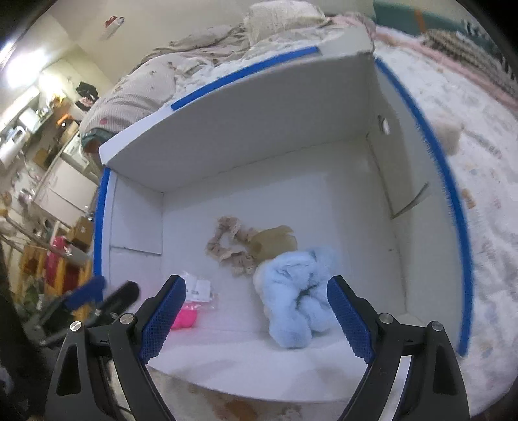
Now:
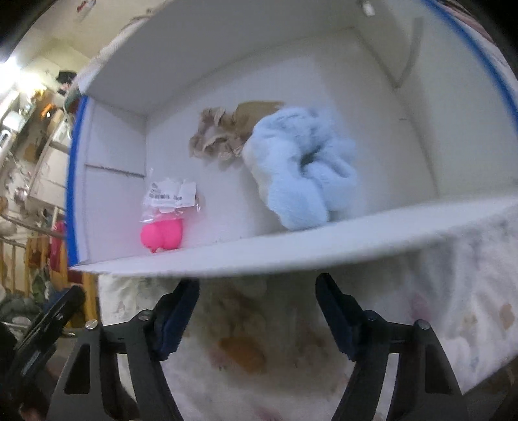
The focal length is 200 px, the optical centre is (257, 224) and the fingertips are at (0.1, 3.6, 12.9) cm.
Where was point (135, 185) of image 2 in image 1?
[153, 264]
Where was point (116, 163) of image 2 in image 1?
[136, 244]
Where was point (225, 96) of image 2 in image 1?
[241, 203]
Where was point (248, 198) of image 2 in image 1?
[254, 305]
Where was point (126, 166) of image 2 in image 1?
[145, 246]
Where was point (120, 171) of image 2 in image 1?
[140, 251]
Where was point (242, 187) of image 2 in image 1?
[250, 296]
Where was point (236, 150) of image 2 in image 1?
[248, 268]
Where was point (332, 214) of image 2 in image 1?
[316, 333]
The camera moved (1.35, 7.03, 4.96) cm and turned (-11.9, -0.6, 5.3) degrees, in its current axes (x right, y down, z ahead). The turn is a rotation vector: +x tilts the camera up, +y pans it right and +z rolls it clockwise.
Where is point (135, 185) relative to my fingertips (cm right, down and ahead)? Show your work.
In image 1: (153, 264)
Lens distortion: too large to triangulate
Depth by eye ≈ 23.1 cm
Right of the camera ≈ -16.6 cm
Down from the camera ≈ -5.3 cm
From the fingertips = (right, down, depth) - fingertips = (-16.6, -5.3, 23.1) - (0.1, 3.6, 12.9) = (-16.7, -8.9, 10.2) cm
Between the fingers? no
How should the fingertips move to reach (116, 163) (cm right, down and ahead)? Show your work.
In image 1: (136, 244)
Lens distortion: too large to triangulate
Depth by eye ≈ 20.1 cm
Right of the camera ≈ -18.3 cm
Down from the camera ≈ -7.9 cm
From the fingertips = (right, down, depth) - fingertips = (-18.3, -7.9, 20.1) - (0.1, 3.6, 12.9) = (-18.4, -11.5, 7.2) cm
Between the fingers? no
